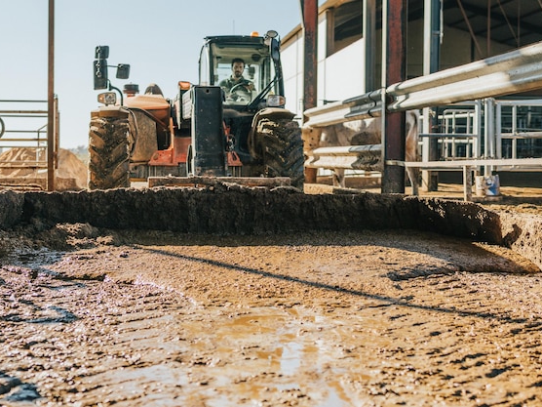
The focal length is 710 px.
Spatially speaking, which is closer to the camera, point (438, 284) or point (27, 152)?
point (438, 284)

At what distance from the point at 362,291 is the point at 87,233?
8.79 ft

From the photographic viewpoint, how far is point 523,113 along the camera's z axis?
15.0 meters

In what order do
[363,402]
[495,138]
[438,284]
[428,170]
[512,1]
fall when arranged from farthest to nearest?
[512,1], [428,170], [495,138], [438,284], [363,402]

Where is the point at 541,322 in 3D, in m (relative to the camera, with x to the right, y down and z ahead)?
(1.20, 0.53, 3.14)

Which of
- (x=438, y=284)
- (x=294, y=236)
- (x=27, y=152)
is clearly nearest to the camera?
(x=438, y=284)

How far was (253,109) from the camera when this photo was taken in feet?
31.4

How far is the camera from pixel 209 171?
26.1 ft

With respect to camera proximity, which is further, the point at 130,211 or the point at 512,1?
the point at 512,1

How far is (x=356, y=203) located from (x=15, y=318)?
12.2ft

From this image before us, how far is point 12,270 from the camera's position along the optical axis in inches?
171

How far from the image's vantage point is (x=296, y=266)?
457 centimetres

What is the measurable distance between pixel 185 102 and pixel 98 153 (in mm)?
1266

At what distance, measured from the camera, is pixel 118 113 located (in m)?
8.89

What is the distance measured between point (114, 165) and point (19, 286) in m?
5.04

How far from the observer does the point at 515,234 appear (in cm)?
512

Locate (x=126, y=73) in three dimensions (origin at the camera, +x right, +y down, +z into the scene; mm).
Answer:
(-1816, -1627, 8823)

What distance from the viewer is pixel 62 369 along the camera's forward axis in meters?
2.55

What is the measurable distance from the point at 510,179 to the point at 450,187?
4.90m

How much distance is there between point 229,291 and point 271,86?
6.15 m

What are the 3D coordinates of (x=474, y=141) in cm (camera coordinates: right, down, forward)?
(283, -87, 988)

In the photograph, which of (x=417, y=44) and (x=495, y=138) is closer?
(x=495, y=138)

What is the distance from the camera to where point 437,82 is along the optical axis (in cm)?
679
